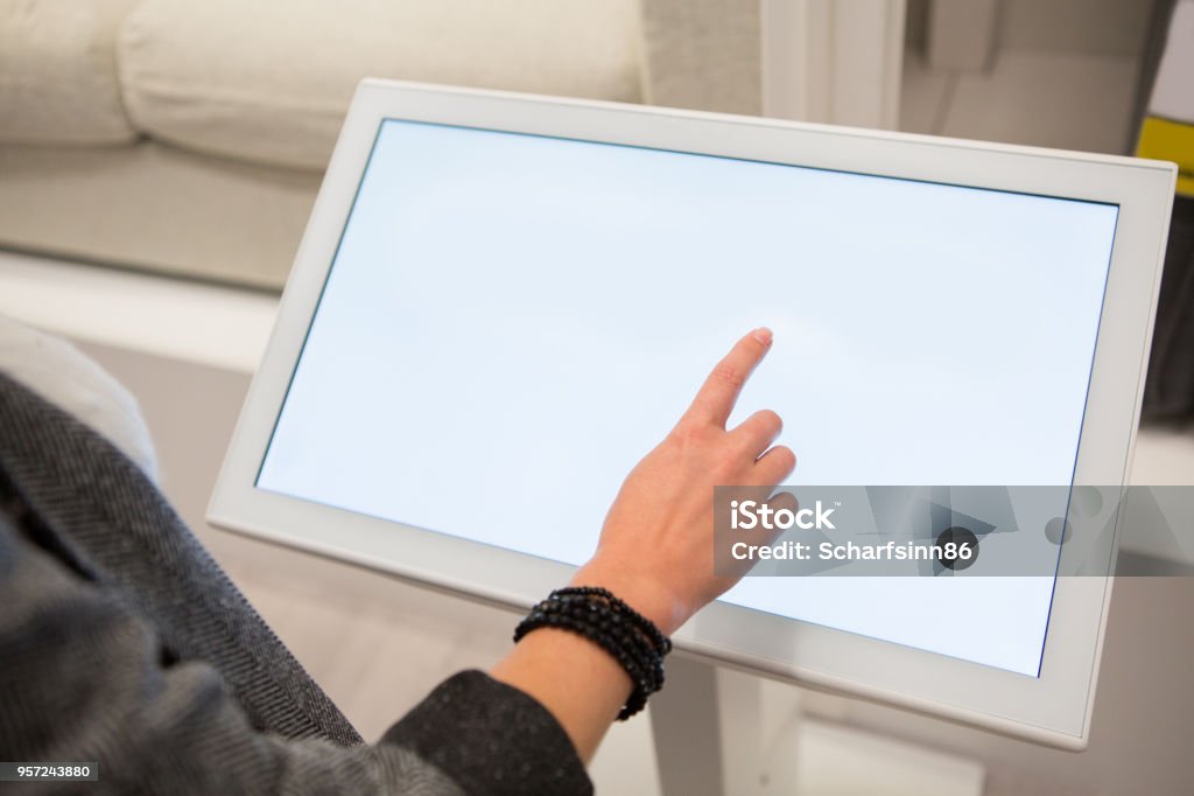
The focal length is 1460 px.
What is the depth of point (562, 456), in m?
0.895
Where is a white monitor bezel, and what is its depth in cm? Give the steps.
Location: (745, 626)
Endpoints: (280, 332), (1125, 453)
Apparent size = sqrt((1125 - 280)^2 + (453 - 332)^2) = 854 px
Actual size ≈ 50.3 cm
Depth = focal length * actual size / apparent size = 1460 * 50.3 / 854 = 86.0 cm
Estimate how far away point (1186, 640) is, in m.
1.137
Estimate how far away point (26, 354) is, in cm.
72.4
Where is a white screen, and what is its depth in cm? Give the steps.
Location: (640, 305)
Endpoints: (311, 322), (1088, 377)
Apparent size = sqrt((1088 - 311)^2 + (377 - 322)^2) = 779 px
Actual size ≈ 47.9 cm
Depth = focal length * actual size / apparent size = 1460 * 47.9 / 779 = 89.8 cm
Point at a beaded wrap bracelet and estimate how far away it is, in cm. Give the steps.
Location: (606, 635)
Endpoints: (548, 595), (662, 675)
Apparent size = sqrt((662 - 548)^2 + (675 - 595)^2) = 139 px
Actual size ≈ 7.0 cm
Depth = focal length * actual size / apparent size = 1460 * 7.0 / 139 = 73.5 cm
